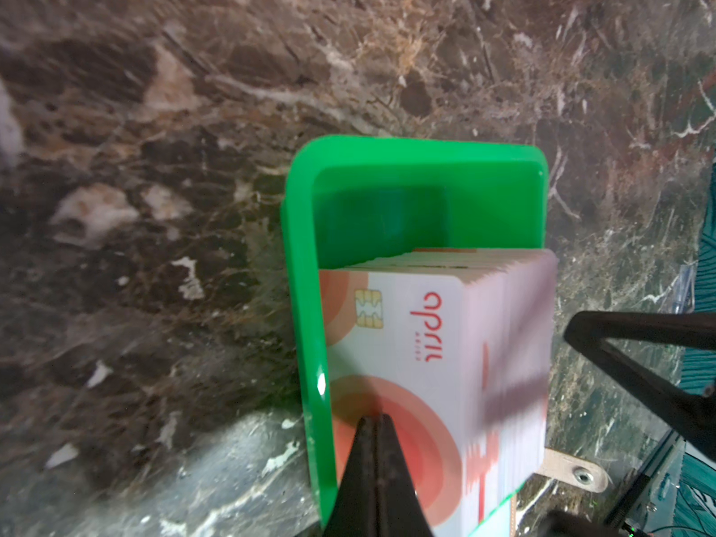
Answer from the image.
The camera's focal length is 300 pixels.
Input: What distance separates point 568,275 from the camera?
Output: Roughly 0.205 m from the viewpoint.
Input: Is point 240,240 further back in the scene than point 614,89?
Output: No
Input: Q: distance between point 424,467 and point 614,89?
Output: It's about 0.265 m.
